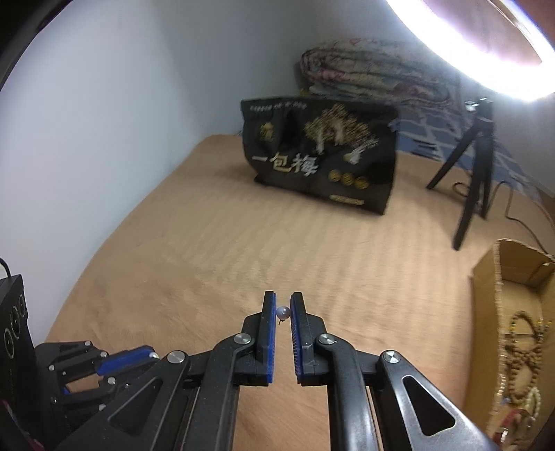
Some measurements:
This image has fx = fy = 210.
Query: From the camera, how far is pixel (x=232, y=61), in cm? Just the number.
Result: 49.2
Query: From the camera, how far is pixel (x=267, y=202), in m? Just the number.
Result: 0.326
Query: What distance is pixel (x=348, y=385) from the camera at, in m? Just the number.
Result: 0.051
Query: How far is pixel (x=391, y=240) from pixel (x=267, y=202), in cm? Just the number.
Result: 18.9
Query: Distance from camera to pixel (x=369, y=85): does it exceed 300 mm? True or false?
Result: true
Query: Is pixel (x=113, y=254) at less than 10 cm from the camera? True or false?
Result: false
